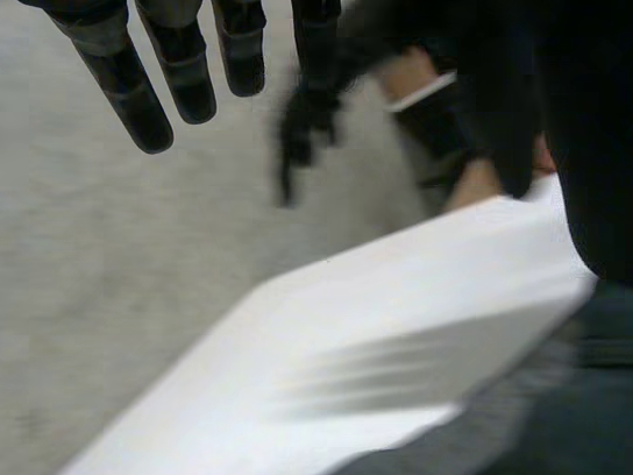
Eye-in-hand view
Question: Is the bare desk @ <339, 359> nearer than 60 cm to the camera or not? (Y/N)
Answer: Y

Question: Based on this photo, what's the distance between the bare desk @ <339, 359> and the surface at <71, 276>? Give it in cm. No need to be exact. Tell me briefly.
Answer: Around 43 cm.

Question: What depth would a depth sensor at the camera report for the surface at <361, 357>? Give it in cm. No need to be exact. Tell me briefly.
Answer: Roughly 40 cm from the viewpoint.

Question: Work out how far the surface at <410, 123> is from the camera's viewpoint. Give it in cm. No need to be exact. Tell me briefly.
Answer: Looks like 178 cm.

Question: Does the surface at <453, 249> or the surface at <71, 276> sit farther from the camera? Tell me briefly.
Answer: The surface at <71, 276> lies farther out.

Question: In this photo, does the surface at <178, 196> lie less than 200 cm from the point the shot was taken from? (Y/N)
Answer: Y

